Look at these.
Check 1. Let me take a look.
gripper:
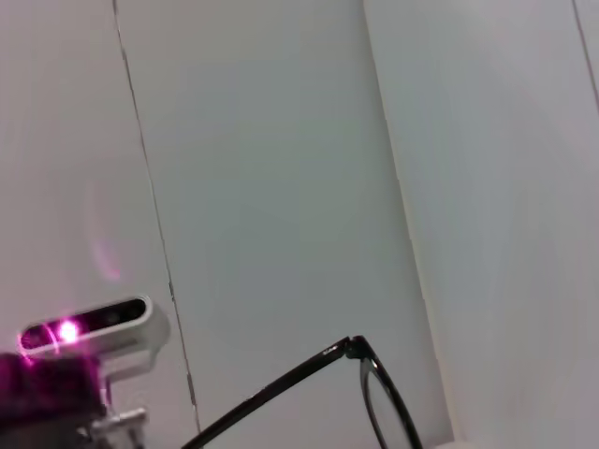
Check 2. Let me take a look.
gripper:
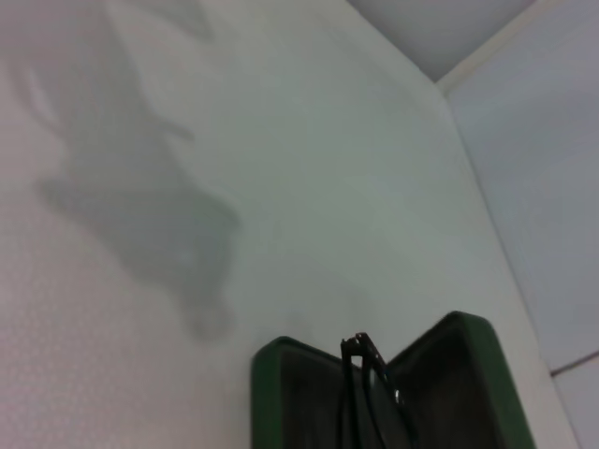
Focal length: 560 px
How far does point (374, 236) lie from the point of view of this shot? 361 mm
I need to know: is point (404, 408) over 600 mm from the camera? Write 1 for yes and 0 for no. 0
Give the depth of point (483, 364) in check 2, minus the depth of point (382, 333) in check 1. -661 mm
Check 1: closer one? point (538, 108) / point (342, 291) point (538, 108)
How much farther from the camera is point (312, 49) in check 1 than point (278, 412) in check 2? 628 mm
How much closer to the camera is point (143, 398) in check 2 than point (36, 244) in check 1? 579 mm
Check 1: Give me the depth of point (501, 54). 629 mm
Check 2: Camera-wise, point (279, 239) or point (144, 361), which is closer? point (144, 361)
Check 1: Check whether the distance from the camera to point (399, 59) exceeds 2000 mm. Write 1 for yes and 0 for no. 0
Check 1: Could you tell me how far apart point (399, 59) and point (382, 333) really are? 406 mm
